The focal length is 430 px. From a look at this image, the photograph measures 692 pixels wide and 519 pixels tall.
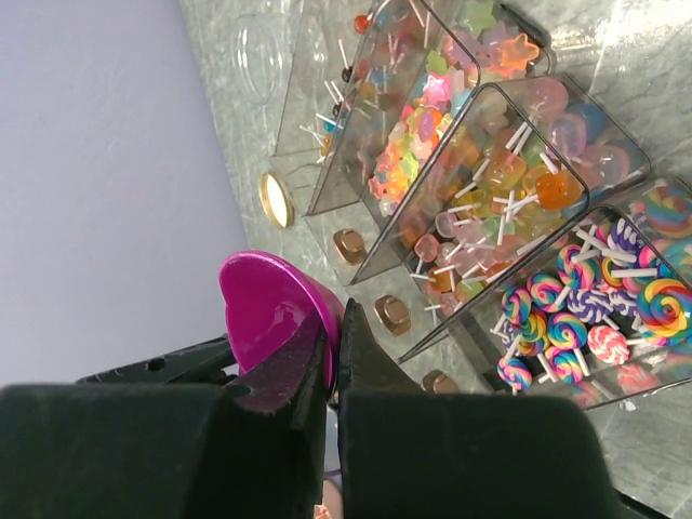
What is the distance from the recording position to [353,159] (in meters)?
0.394

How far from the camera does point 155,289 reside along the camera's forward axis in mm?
781

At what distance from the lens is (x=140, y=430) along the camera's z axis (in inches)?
1.25

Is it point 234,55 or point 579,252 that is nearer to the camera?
point 579,252

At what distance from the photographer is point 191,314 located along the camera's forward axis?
82.1 cm

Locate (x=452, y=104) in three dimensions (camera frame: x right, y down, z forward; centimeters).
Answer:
(6.6, -10.3, 28.5)

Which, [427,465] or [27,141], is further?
[27,141]

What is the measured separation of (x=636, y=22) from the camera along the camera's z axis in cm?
19.6

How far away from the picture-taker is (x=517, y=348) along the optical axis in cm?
30.5

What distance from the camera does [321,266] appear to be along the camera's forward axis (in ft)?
1.868

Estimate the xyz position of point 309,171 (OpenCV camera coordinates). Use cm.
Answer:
(-4.6, -8.9, 43.9)

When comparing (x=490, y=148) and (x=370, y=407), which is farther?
(x=490, y=148)

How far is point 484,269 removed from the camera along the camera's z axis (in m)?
0.306

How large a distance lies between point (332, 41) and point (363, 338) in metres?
0.363

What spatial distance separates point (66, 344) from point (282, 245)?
16.26 inches

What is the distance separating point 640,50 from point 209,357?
0.899 feet
